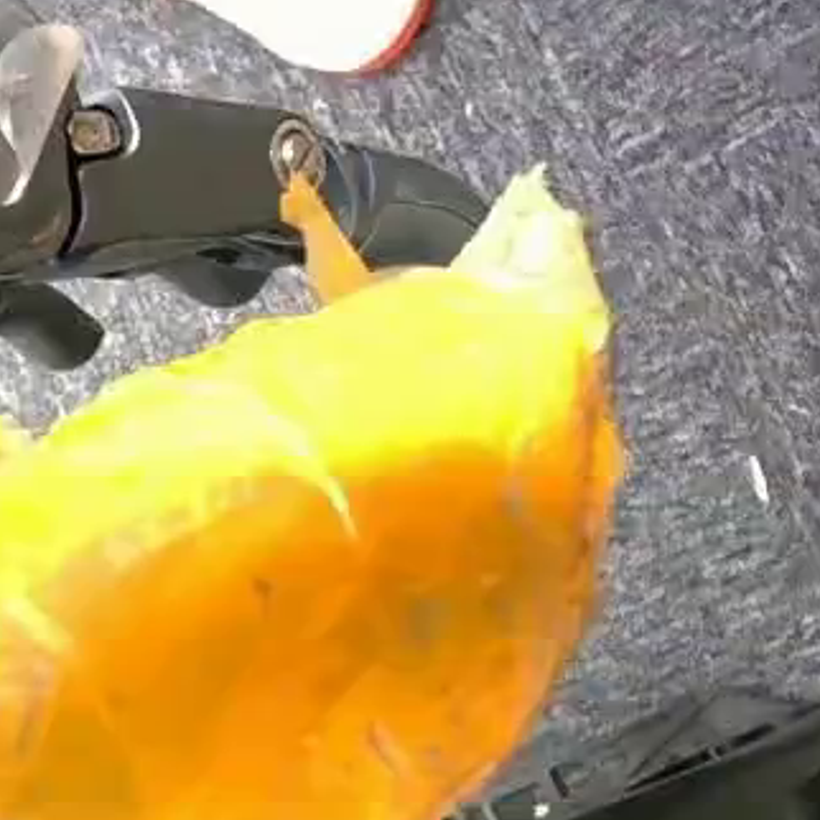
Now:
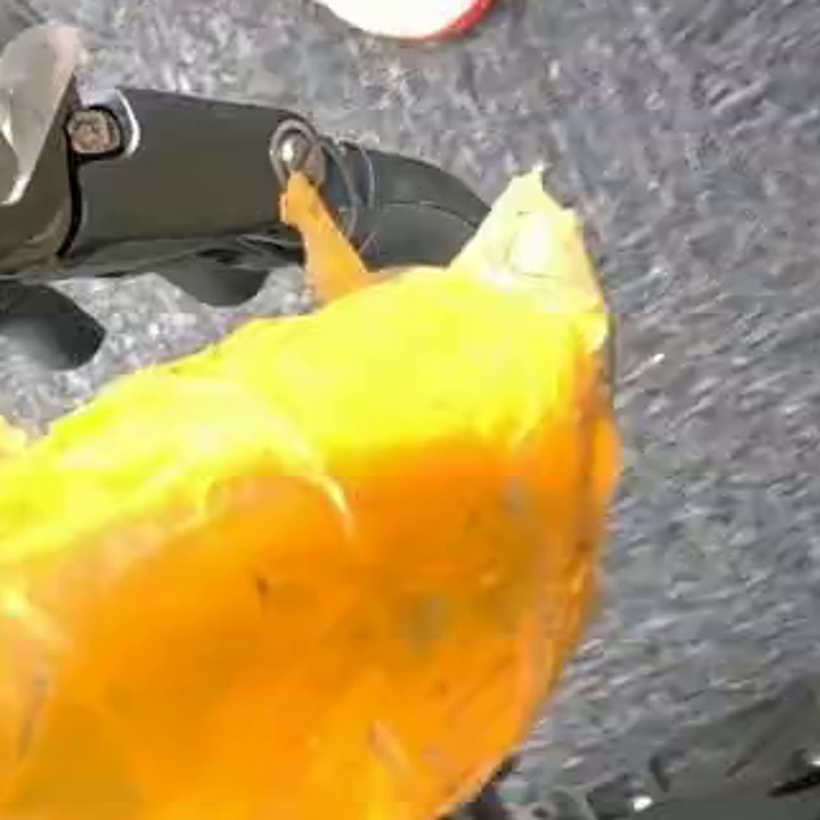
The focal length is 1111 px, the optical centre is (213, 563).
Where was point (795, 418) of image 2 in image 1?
[688, 446]
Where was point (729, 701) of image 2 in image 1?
[626, 714]
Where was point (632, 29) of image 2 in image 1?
[541, 73]
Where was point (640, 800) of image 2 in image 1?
[540, 808]
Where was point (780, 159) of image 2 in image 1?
[675, 201]
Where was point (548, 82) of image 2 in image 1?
[463, 121]
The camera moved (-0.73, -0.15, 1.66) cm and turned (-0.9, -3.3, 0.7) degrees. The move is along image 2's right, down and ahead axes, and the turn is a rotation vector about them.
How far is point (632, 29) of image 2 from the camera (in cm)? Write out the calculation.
In image 1: (541, 73)
Lens distortion: small
With the camera's turn undone = (541, 73) rotated by (0.9, 3.3, -0.7) degrees = (608, 38)
Parallax in x = 608 - 632 = -24 px
Pixels from centre = 608 - 213 = 395 px
Depth = (focal length * move right - pixels from centre * move ahead) / parallax = (1111 * (-0.73) - 395 * 1.66) / (-24) = (-811.03 - 655.7) / (-24) = -1466.73 / (-24) = 61.1 cm
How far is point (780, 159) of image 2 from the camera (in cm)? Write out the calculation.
In image 1: (675, 201)
Lens distortion: small
With the camera's turn undone = (675, 201) rotated by (0.9, 3.3, -0.7) degrees = (750, 166)
Parallax in x = 750 - 780 = -30 px
Pixels from centre = 750 - 213 = 537 px
Depth = (focal length * move right - pixels from centre * move ahead) / parallax = (1111 * (-0.73) - 537 * 1.66) / (-30) = (-811.03 - 891.42) / (-30) = -1702.45 / (-30) = 56.7 cm
